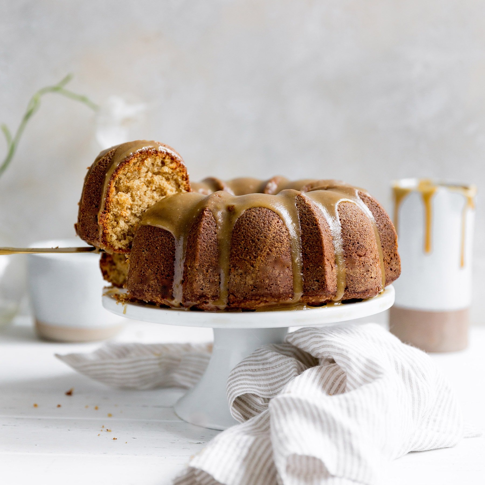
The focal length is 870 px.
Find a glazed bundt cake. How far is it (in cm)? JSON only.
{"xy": [231, 235], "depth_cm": 71.9}
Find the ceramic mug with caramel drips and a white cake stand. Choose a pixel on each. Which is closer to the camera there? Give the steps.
Ceramic mug with caramel drips: pixel (433, 263), depth ~ 98.6 cm
White cake stand: pixel (238, 343), depth ~ 77.8 cm
Comparison: 77.8 < 98.6
Closer to the camera: white cake stand
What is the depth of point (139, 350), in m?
0.903
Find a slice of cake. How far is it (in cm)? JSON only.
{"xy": [127, 191], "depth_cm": 77.0}
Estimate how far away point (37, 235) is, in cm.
115.8
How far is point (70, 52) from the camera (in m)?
1.122
